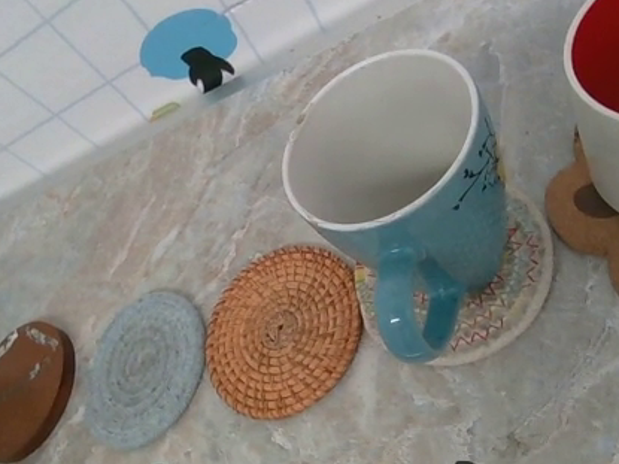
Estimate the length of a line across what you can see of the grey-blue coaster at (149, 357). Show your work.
Actual size ≈ 10.7 cm
Opposite edges: (132, 448), (163, 291)
Size in the image = sqrt((163 - 132)^2 + (448 - 291)^2) = 160 px
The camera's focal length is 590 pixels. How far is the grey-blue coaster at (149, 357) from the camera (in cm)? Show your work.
Distance from the camera = focal length * actual size / size in the image = 590 * 10.7 / 160 = 39.5 cm
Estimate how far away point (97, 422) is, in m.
0.391
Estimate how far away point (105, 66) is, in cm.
50.9
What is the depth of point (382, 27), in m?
0.416
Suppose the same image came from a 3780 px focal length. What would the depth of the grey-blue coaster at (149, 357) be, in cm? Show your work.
Distance from the camera = focal length * actual size / size in the image = 3780 * 10.7 / 160 = 252.8 cm
